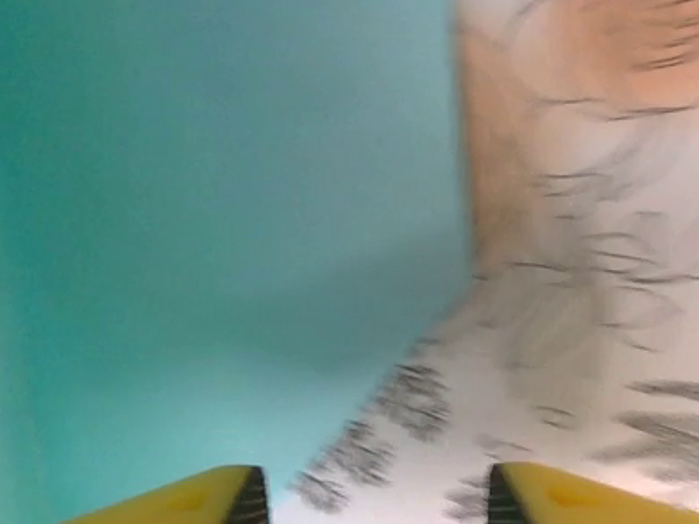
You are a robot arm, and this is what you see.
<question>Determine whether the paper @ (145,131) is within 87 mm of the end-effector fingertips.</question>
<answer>Yes.</answer>
